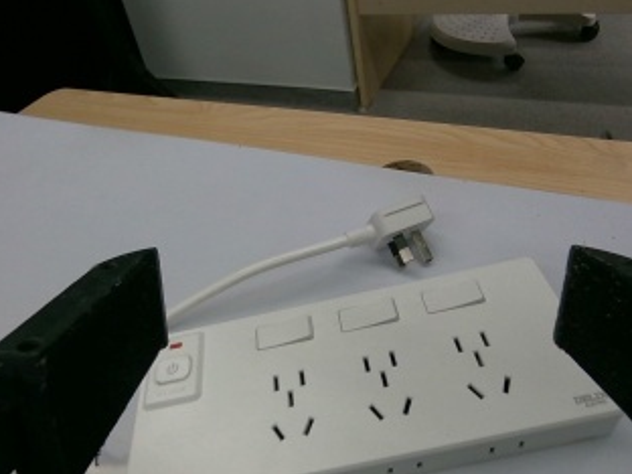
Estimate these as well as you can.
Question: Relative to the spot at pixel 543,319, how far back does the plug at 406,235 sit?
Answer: 6.4 cm

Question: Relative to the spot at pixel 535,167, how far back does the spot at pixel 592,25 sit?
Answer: 125.1 cm

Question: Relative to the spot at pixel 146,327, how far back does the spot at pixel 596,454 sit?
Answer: 10.3 cm

